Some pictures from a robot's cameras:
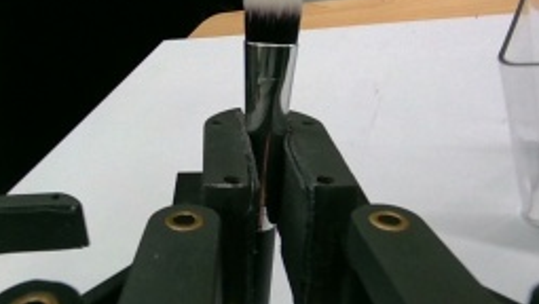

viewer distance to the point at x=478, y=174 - 277 mm
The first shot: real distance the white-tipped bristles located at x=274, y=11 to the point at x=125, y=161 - 380 mm
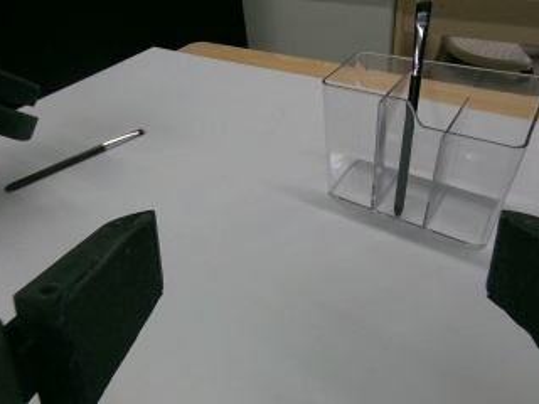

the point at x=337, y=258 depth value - 258 mm
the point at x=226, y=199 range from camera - 324 mm
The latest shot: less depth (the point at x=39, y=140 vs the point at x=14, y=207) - The point at x=14, y=207
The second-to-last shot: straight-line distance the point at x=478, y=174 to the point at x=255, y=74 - 221 mm
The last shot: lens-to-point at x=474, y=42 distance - 1715 mm
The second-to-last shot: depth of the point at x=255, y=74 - 96 mm
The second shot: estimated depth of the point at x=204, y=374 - 211 mm
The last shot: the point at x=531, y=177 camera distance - 289 mm
